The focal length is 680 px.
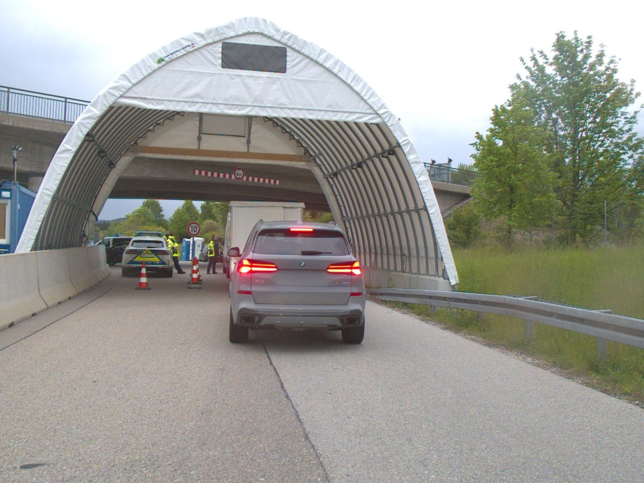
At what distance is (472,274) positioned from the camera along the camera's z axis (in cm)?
1833

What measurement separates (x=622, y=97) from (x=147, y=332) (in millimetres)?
28756

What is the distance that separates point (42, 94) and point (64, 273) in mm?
17482

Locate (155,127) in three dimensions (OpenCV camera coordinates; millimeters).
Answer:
(-6347, -4156, 25775)

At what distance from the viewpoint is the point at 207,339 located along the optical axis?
397 inches

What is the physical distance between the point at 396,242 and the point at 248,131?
8.27 meters

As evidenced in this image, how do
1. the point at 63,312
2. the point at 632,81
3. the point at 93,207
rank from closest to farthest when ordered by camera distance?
1. the point at 63,312
2. the point at 93,207
3. the point at 632,81

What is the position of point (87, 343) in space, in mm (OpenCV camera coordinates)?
(-3364, 1395, 9753)

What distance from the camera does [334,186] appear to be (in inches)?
1059

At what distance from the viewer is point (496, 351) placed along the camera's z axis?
31.1 feet

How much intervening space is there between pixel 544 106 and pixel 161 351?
28.5 meters

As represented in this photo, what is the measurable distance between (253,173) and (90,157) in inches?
819

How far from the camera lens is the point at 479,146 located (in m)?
28.5

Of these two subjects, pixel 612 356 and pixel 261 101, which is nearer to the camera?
pixel 612 356

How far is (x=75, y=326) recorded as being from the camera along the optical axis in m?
11.6

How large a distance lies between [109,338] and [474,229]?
2827 cm

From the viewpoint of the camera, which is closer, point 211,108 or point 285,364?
point 285,364

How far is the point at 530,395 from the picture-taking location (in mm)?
6831

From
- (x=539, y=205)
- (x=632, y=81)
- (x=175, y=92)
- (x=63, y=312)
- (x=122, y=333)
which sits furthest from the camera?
(x=632, y=81)

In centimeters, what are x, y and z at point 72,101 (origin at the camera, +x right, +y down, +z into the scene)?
(-1175, -629, 3188)

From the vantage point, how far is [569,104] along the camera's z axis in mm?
31500

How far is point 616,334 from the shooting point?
7.90 m

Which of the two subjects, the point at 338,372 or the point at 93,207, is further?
the point at 93,207
